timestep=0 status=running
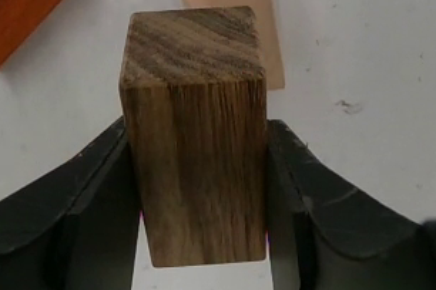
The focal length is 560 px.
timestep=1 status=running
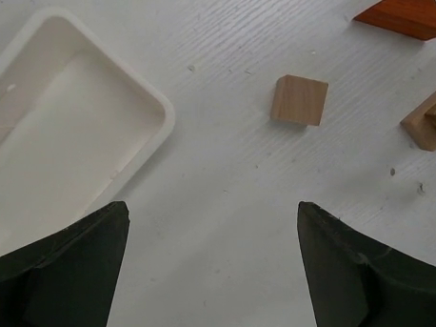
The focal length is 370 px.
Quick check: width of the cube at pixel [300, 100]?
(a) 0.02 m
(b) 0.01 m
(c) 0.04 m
(c) 0.04 m
